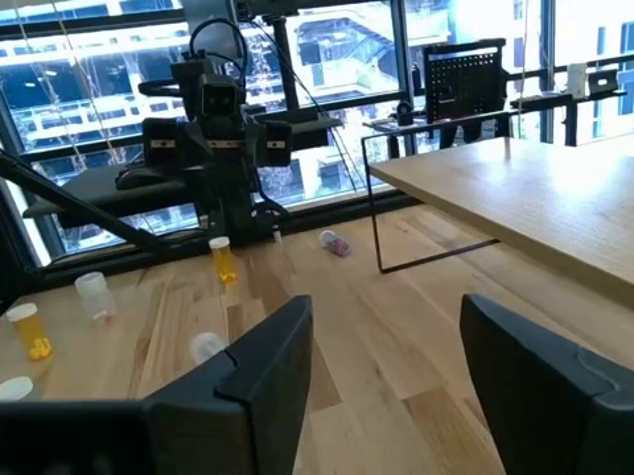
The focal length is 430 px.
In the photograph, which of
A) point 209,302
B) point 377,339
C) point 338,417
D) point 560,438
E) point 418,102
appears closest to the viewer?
point 560,438

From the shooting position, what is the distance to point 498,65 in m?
2.334

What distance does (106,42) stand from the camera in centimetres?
304.9

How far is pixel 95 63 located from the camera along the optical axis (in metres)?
3.078

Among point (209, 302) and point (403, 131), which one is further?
point (403, 131)

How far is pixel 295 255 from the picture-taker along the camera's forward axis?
675mm

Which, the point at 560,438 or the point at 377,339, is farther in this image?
the point at 377,339

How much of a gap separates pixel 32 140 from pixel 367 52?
2534 millimetres

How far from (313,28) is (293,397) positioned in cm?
355.3

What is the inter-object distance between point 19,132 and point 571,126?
3.855 m

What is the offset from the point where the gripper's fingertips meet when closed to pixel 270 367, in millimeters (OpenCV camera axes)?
(-27, 2, -39)

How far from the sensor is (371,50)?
335.8 cm

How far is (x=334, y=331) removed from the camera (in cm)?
45.5

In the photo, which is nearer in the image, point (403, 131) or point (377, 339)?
point (377, 339)

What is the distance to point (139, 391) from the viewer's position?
41.8cm

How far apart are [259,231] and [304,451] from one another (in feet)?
1.595

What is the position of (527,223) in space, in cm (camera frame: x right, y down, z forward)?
(13.5, -0.9, 26.3)

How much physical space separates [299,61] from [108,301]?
3069 mm

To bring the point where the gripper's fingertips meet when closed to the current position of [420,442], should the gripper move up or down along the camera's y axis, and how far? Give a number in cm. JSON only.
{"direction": "down", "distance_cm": 12.8}

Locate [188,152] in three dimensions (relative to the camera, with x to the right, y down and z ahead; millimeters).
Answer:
(-162, -109, 560)

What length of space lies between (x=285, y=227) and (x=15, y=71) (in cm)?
316.6

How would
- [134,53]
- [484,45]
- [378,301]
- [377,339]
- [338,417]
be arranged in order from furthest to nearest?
[134,53]
[484,45]
[378,301]
[377,339]
[338,417]

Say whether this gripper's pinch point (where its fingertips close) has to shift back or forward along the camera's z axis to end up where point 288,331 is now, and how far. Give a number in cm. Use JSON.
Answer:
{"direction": "back", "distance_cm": 2.5}

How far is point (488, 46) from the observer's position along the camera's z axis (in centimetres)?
228.9

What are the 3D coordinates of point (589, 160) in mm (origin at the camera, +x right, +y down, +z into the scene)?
(260, -74, 385)

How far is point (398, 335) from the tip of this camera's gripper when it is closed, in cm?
33.4

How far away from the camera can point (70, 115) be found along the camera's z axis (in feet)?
10.358
